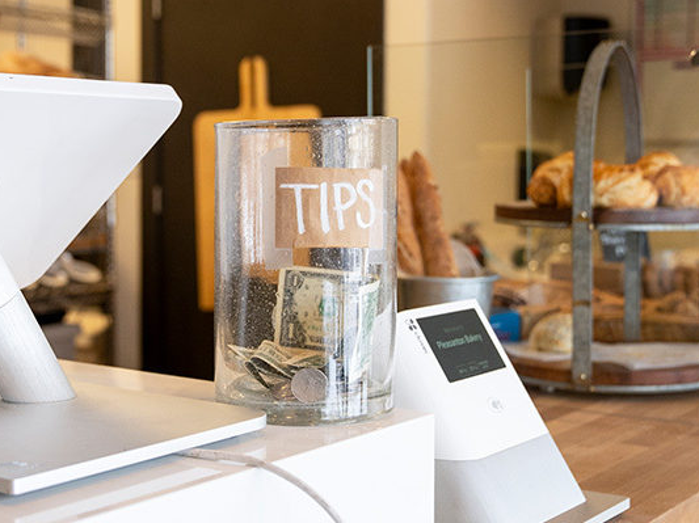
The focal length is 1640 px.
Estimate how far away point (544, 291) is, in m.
2.366
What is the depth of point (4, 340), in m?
1.539
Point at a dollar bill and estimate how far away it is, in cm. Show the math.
Location: (328, 315)
Edges: (281, 271), (369, 354)
Size in pixels = sqrt((369 - 281)^2 + (354 - 271)^2) = 121 px
Physical size ≈ 11.2 cm
Depth = focal length * physical size / size in pixels = 1640 * 11.2 / 121 = 151.8 cm
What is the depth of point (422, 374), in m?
1.650
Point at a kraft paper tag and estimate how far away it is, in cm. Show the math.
Location: (328, 207)
Edges: (274, 206), (383, 209)
Size in pixels = sqrt((383 - 274)^2 + (209 - 206)^2) = 109 px
Physical size ≈ 10.1 cm
Depth = focal length * physical size / size in pixels = 1640 * 10.1 / 109 = 152.0 cm
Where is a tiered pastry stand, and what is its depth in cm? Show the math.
Location: (584, 248)
Edges: (602, 43), (613, 392)
Size in pixels = sqrt((613 - 602)^2 + (392 - 43)^2) = 349 px
Physical size ≈ 48.2 cm
Depth = focal length * physical size / size in pixels = 1640 * 48.2 / 349 = 226.5 cm
